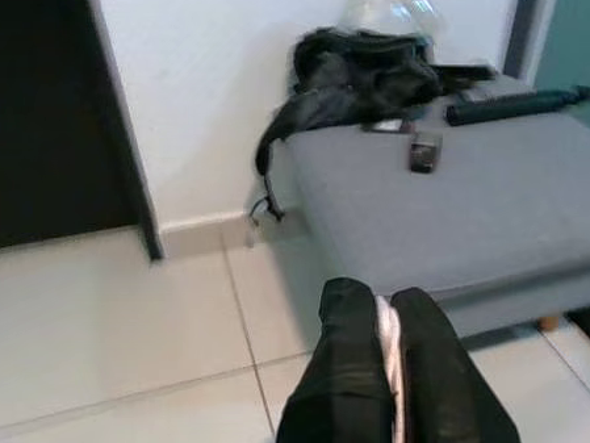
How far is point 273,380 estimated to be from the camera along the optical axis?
0.938 m

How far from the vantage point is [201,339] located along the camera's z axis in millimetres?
1016

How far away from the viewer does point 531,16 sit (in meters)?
1.073

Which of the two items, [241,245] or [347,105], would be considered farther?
[241,245]

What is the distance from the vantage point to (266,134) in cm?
95.2

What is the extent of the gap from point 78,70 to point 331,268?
0.608 meters

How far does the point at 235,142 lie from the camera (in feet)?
3.494

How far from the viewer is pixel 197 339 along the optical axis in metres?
1.016

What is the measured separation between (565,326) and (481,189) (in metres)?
0.402

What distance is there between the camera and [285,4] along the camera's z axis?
3.079 ft

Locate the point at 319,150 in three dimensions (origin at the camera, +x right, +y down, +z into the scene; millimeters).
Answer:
(42, -115, 867)

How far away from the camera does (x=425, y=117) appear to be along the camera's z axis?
3.028 feet

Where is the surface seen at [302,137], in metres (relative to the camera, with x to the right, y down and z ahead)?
(0.014, -0.142, 0.907)

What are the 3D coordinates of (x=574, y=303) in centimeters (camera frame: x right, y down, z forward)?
(44.7, 13.0, 81.4)

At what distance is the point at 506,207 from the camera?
742 mm

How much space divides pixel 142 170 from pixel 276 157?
261 mm

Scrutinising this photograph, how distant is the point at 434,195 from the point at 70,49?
2.261 feet

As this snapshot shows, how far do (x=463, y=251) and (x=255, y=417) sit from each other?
45.6 centimetres

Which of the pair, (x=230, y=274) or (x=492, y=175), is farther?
(x=230, y=274)

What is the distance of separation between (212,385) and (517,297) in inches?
21.12
